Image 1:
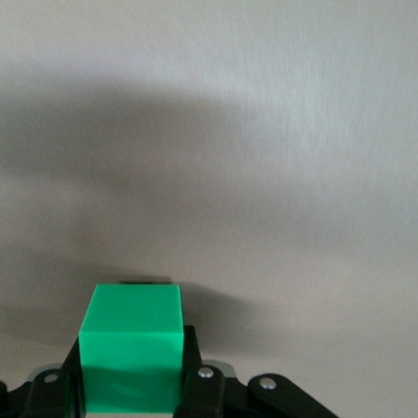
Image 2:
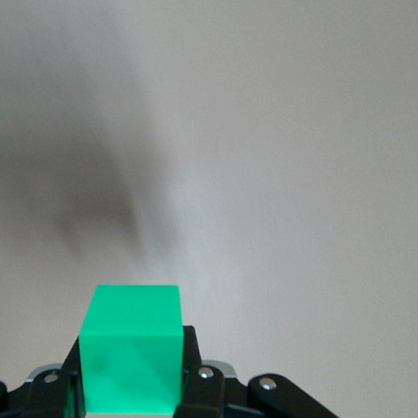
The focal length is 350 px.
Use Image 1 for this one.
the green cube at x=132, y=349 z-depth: 4.7 inches
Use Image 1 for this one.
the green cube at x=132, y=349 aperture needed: 1.4 inches
